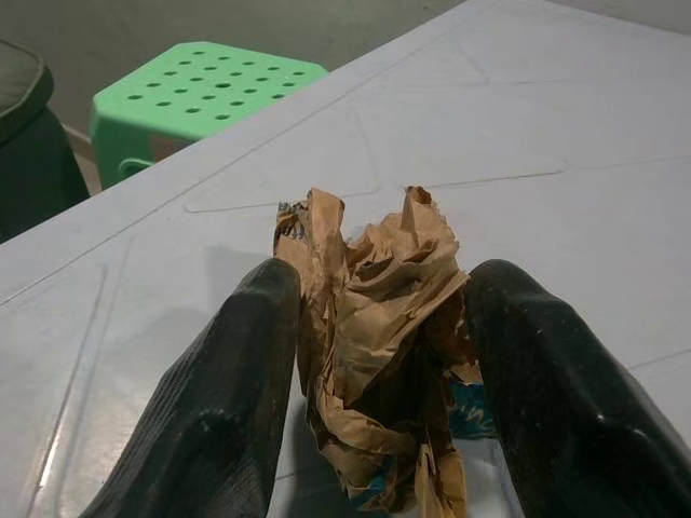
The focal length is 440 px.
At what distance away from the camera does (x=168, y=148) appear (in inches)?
20.02

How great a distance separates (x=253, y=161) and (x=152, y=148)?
36.4 cm

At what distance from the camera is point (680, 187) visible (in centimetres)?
24.0

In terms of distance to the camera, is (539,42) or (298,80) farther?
(298,80)

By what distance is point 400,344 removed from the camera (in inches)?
3.55

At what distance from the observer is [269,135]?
229 millimetres

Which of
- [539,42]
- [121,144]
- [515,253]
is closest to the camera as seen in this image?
[515,253]

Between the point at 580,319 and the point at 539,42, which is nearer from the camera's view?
the point at 580,319

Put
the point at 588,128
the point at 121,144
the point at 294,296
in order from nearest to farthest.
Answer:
1. the point at 294,296
2. the point at 588,128
3. the point at 121,144

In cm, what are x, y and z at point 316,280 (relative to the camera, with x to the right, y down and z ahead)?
(-0.6, 0.6, 10.5)

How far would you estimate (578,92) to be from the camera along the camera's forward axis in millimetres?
324

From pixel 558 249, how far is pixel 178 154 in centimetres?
17.7

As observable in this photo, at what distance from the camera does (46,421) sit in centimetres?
11.6

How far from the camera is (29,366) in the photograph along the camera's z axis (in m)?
0.126

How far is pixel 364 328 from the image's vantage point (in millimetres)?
89

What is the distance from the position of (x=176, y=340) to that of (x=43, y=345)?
3.8cm

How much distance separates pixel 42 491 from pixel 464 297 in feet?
0.362

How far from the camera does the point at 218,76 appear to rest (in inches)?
23.25

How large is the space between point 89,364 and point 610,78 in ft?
1.335

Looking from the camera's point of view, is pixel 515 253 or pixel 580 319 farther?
pixel 515 253

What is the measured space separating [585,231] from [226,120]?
0.423m

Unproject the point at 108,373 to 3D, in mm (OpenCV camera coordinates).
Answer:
(-68, 34, 127)

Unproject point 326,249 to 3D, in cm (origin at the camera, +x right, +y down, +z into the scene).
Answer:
(-0.4, -0.1, 11.0)
